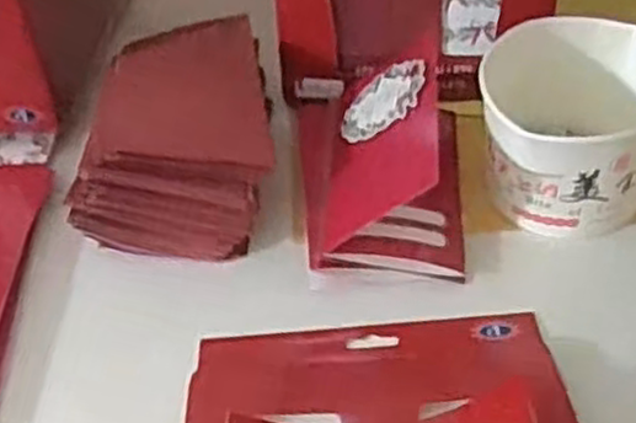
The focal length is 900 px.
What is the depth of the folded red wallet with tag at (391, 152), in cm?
58.8
